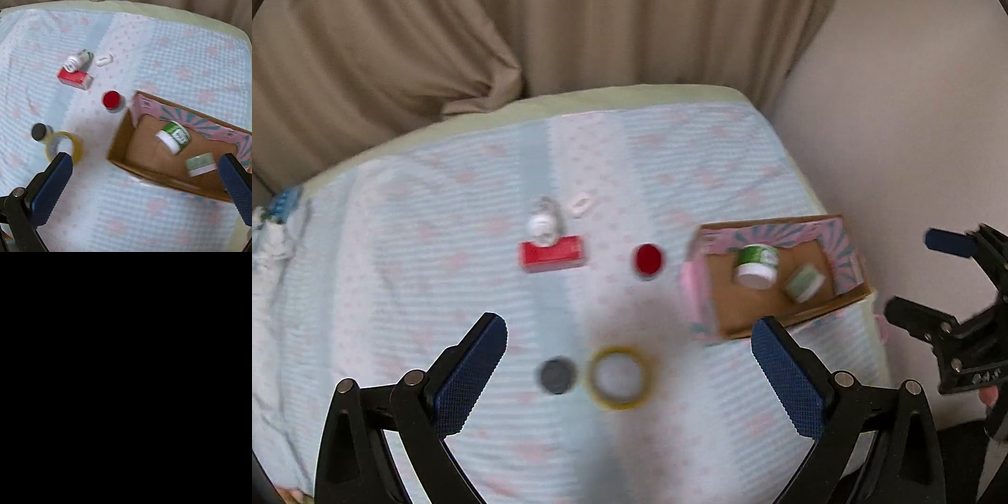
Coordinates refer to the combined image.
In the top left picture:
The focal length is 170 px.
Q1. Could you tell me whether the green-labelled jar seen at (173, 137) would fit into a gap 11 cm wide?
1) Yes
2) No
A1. 1)

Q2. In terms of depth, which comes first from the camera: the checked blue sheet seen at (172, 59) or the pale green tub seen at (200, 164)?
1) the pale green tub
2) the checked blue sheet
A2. 1)

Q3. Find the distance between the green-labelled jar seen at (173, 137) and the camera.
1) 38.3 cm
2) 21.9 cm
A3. 1)

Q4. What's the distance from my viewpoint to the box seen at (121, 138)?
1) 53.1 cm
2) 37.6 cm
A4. 2)

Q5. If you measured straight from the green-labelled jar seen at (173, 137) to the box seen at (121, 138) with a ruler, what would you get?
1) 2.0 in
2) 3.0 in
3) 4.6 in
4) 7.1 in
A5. 3)

